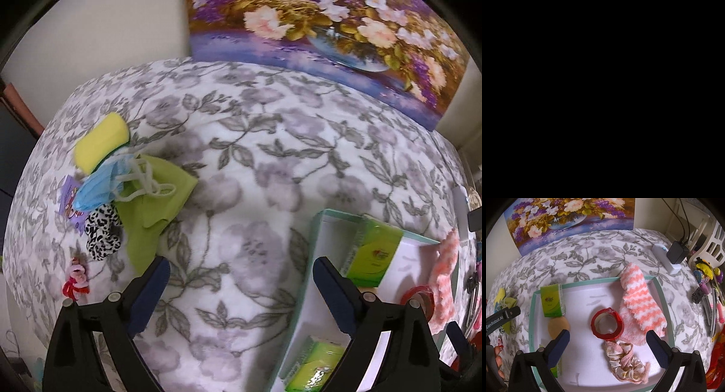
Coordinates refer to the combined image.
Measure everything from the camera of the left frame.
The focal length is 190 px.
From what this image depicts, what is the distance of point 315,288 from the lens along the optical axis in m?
0.158

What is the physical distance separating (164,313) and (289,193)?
0.599 feet

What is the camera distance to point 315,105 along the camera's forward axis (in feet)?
0.788

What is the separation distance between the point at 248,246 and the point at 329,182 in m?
0.118

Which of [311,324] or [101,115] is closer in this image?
[311,324]

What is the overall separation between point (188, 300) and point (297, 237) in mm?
127

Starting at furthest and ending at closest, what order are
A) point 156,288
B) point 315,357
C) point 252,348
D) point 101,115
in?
point 101,115, point 252,348, point 315,357, point 156,288

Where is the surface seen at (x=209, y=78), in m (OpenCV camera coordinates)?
(-0.055, -0.231, 0.269)

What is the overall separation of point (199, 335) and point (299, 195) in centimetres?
18.0

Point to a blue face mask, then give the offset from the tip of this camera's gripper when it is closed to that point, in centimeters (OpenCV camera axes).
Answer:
(101, 187), offset (-12.0, -5.2, -0.3)

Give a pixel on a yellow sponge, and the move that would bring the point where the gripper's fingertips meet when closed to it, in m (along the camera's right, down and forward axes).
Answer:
(101, 141), offset (-0.199, -0.128, 0.068)

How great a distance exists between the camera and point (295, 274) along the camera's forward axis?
0.547 ft

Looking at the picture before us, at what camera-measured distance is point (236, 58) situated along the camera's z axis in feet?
0.926

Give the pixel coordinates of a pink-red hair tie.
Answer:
(75,281)

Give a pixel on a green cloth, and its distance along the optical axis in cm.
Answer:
(156, 202), 15.7 cm

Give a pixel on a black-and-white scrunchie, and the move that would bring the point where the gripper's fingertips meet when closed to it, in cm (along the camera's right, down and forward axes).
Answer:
(101,232), offset (-14.2, -0.9, 1.9)

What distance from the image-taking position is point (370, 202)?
0.187 m

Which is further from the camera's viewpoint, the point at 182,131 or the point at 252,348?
the point at 182,131

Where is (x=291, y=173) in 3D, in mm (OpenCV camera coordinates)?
(58, -39, 201)

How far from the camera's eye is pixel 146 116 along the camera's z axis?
244 millimetres

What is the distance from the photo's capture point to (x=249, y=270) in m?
0.170

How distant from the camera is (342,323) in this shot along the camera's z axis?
0.216 feet
